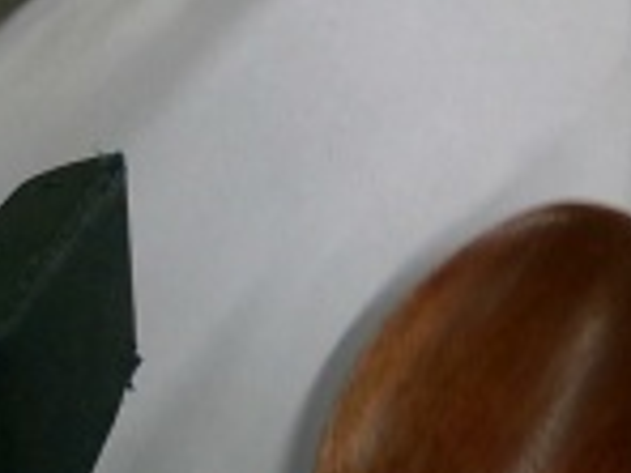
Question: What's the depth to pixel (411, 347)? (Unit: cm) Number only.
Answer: 10.9

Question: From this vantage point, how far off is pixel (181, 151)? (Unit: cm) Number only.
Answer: 14.3

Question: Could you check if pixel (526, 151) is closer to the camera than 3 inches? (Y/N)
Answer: N

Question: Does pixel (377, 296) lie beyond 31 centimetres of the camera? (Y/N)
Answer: N

